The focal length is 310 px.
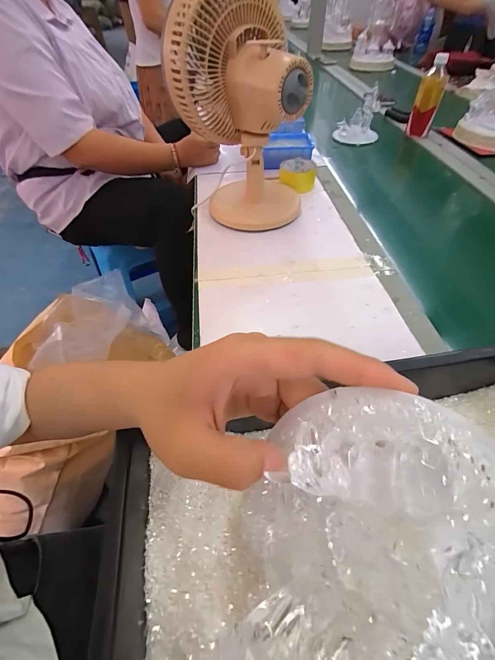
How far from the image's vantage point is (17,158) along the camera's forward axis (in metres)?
0.785

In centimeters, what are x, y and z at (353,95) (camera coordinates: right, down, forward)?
(50.3, -110.8, 148.8)

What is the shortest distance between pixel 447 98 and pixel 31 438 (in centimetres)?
164.8

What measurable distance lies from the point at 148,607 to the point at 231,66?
0.658 metres

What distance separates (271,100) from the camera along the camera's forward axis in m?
0.467

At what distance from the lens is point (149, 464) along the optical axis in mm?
286

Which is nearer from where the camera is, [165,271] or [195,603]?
[195,603]

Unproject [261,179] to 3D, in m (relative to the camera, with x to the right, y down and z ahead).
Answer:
(0.027, -0.295, 0.615)

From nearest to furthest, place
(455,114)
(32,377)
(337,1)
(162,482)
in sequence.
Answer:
1. (162,482)
2. (32,377)
3. (455,114)
4. (337,1)

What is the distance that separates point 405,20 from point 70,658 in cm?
260.2

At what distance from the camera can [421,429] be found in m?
0.124

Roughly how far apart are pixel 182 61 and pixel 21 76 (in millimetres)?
404

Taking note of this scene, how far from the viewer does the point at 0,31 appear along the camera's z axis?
0.606 m

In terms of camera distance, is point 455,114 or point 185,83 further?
point 455,114

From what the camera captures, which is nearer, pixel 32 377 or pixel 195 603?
pixel 195 603

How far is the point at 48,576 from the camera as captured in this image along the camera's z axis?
357mm

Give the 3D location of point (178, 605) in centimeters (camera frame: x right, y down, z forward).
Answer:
(-5.0, 20.1, 22.9)

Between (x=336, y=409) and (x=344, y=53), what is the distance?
8.483 ft

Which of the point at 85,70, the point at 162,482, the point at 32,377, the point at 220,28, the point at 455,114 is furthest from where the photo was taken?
the point at 455,114

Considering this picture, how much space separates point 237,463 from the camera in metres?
0.142

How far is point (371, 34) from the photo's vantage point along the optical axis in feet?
4.995

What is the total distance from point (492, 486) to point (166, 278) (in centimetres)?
110.8

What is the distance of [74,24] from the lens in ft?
2.623
